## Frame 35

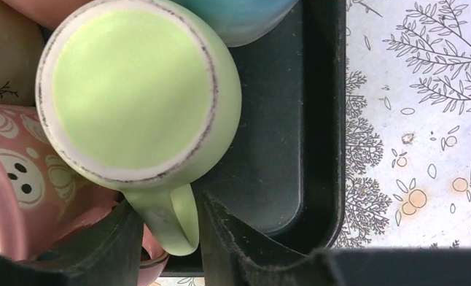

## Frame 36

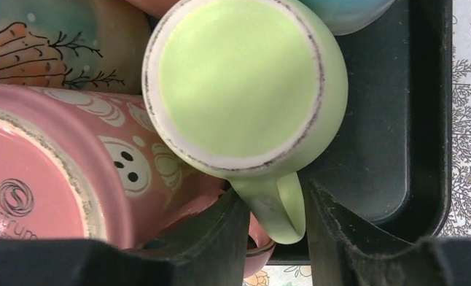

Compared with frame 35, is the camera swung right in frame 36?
no
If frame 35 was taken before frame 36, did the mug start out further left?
yes
